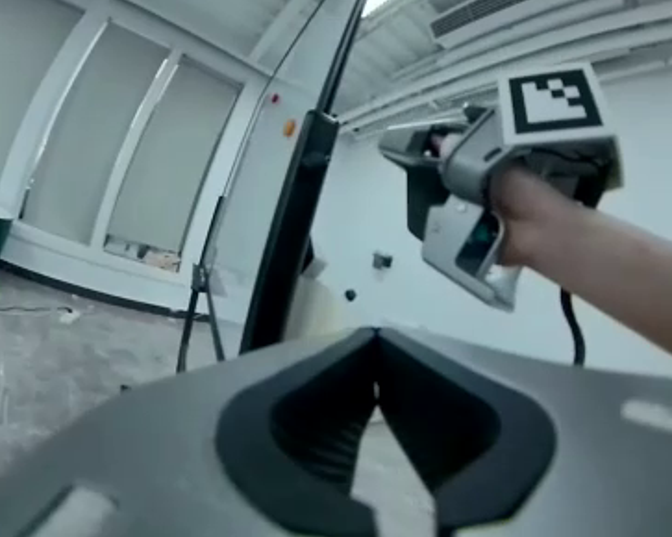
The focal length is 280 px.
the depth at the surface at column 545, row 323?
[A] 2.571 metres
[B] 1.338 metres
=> B
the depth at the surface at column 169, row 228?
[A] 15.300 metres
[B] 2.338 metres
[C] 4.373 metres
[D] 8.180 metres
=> B
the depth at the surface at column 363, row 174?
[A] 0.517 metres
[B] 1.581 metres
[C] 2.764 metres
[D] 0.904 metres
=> C
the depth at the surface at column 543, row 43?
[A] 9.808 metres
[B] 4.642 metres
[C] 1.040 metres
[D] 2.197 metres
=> C
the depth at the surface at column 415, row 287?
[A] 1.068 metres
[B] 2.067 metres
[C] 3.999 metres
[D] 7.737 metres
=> B
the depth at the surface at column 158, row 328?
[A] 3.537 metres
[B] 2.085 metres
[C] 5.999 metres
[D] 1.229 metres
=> B
